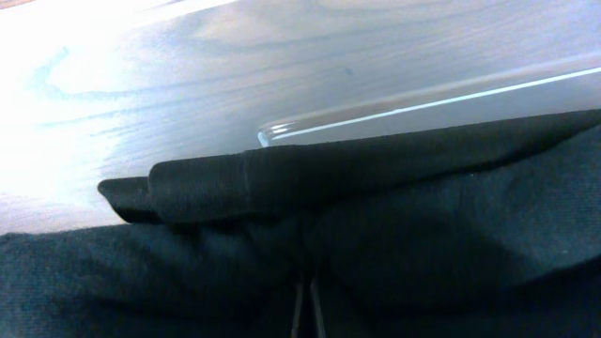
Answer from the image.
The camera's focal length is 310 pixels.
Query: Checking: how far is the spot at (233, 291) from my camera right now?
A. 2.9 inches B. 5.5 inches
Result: B.
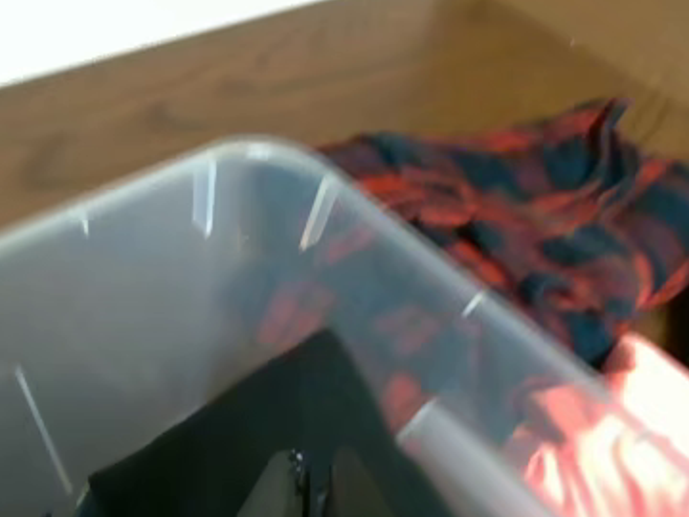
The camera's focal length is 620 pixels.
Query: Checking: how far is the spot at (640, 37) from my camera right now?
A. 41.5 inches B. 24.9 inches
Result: B.
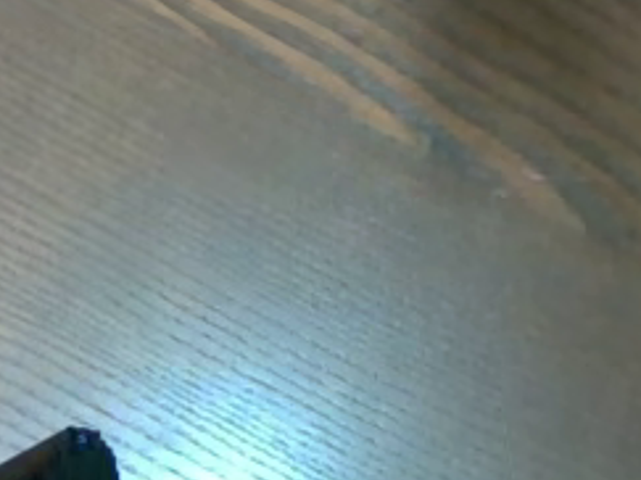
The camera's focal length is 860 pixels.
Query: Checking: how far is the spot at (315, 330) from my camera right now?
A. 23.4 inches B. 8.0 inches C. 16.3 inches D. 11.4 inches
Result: D.
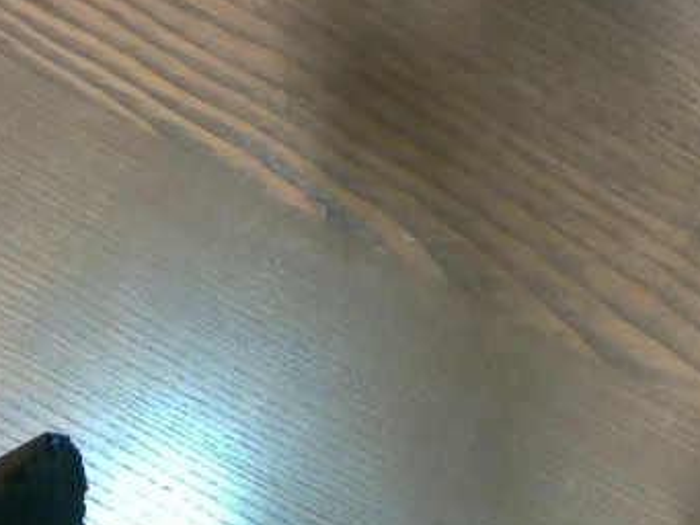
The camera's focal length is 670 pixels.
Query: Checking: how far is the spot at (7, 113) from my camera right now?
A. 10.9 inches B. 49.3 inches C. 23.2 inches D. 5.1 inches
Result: A.
